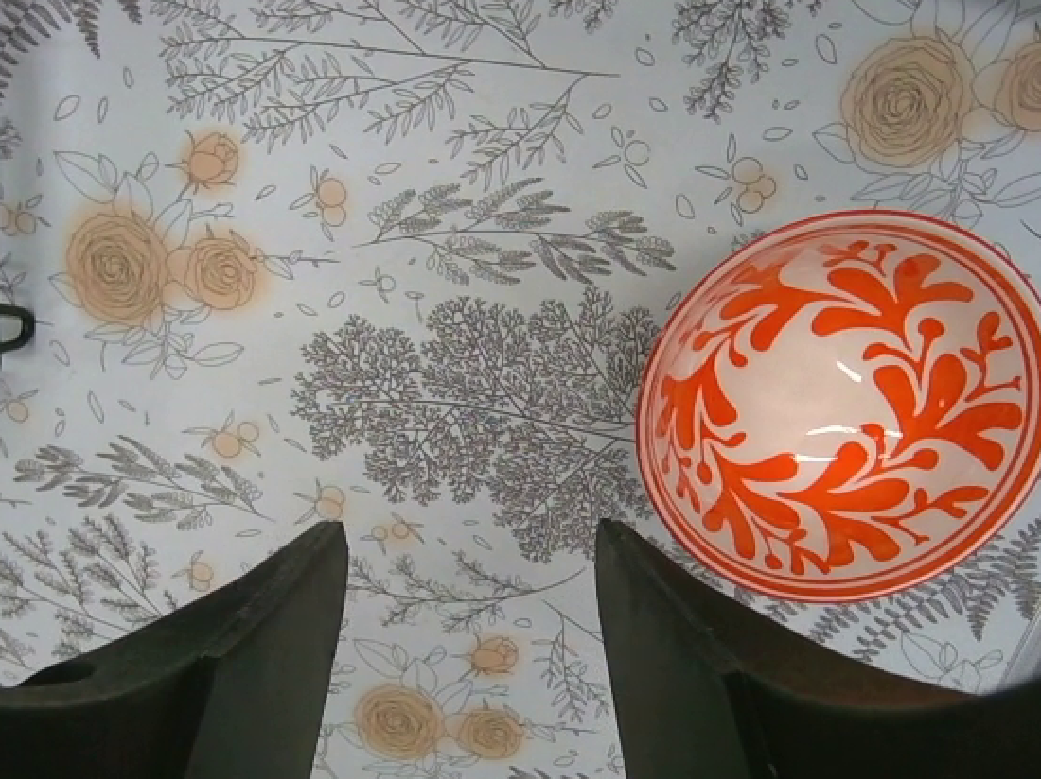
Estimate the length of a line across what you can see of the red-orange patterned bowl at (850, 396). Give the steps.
Actual size ≈ 11.3 cm
Edges: (848, 212), (848, 600)
Size in the image = 600 − 212 = 388 px
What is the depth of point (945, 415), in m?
0.231
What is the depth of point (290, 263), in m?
0.271
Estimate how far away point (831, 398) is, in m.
0.248
